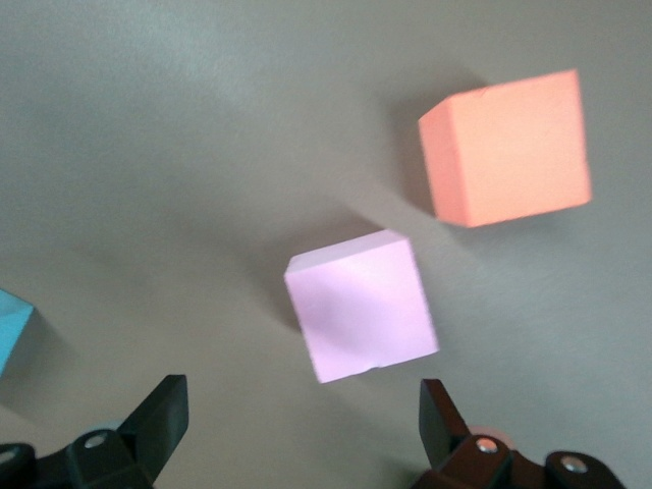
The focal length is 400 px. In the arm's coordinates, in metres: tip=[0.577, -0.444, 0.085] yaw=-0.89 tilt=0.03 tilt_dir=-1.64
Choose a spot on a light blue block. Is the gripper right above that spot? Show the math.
Light blue block: at (16, 311)
Where the gripper would land: (306, 367)
Gap right in the picture: about -0.179 m
Gap up in the picture: about 0.019 m
Picture right, in the arm's axes = (cos(yaw), sin(yaw)) = (cos(-0.89), sin(-0.89)) = (0.629, -0.777)
Picture up, in the arm's axes = (-sin(yaw), cos(yaw)) = (0.777, 0.629)
Move = gap right * picture right + gap up * picture up = -0.179 * (0.629, -0.777) + 0.019 * (0.777, 0.629) = (-0.098, 0.151) m
Goal = tip + move = (0.577, -0.444) + (-0.098, 0.151) = (0.479, -0.293) m
Distance to move = sqrt((-0.098)^2 + 0.151^2) = 0.180 m
Lined up (within 0.02 m)? 0.180 >= 0.02, so no
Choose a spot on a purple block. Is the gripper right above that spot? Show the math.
Purple block: at (357, 290)
Where the gripper would land: (306, 367)
Gap right in the picture: about 0.025 m
Gap up in the picture: about 0.039 m
Picture right, in the arm's axes = (cos(yaw), sin(yaw)) = (cos(-0.89), sin(-0.89)) = (0.629, -0.777)
Picture up, in the arm's axes = (-sin(yaw), cos(yaw)) = (0.777, 0.629)
Move = gap right * picture right + gap up * picture up = 0.025 * (0.629, -0.777) + 0.039 * (0.777, 0.629) = (0.046, 0.005) m
Goal = tip + move = (0.577, -0.444) + (0.046, 0.005) = (0.623, -0.439) m
Distance to move = sqrt(0.046^2 + 0.005^2) = 0.046 m
Lined up (within 0.02 m)? 0.046 >= 0.02, so no
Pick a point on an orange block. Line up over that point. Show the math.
Orange block: at (503, 145)
Where the gripper would land: (306, 367)
Gap right in the picture: about 0.093 m
Gap up in the picture: about 0.105 m
Picture right, in the arm's axes = (cos(yaw), sin(yaw)) = (cos(-0.89), sin(-0.89)) = (0.629, -0.777)
Picture up, in the arm's axes = (-sin(yaw), cos(yaw)) = (0.777, 0.629)
Move = gap right * picture right + gap up * picture up = 0.093 * (0.629, -0.777) + 0.105 * (0.777, 0.629) = (0.140, -0.006) m
Goal = tip + move = (0.577, -0.444) + (0.140, -0.006) = (0.717, -0.450) m
Distance to move = sqrt(0.140^2 + (-0.006)^2) = 0.140 m
Lined up to begin with (within 0.02 m)? 0.140 >= 0.02, so no
